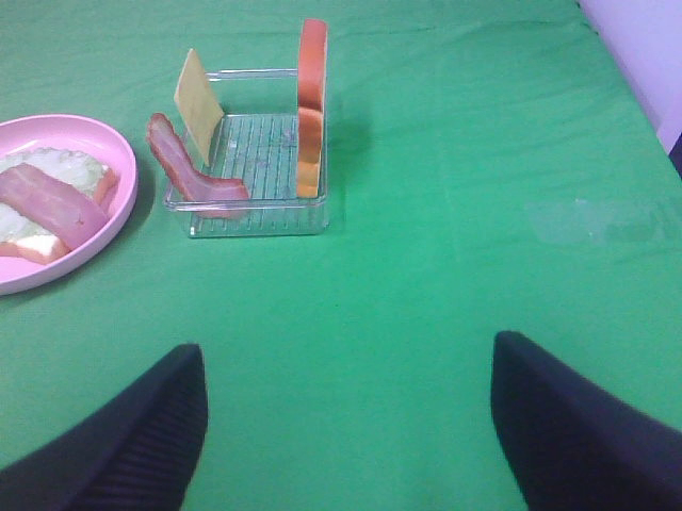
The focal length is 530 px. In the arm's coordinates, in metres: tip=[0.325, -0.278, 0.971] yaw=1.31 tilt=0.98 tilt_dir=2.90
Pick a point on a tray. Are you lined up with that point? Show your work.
Tray: at (256, 218)
Going straight down, the gripper lands: below the picture
Offset right in the picture ~ -0.072 m
Offset up in the picture ~ 0.232 m
Picture right, in the arm's axes = (cos(yaw), sin(yaw)) = (cos(1.31), sin(1.31)) = (0.258, 0.966)
Picture up, in the arm's axes = (-sin(yaw), cos(yaw)) = (-0.966, 0.258)
Move = offset right * picture right + offset up * picture up = -0.072 * (0.258, 0.966) + 0.232 * (-0.966, 0.258) = (-0.243, -0.010) m
Target = tip + move = (0.325, -0.278) + (-0.243, -0.010) = (0.082, -0.288) m
Length of the move = sqrt((-0.243)**2 + (-0.010)**2) = 0.243 m
Lined up (within 0.02 m)? 0.243 >= 0.02, so no
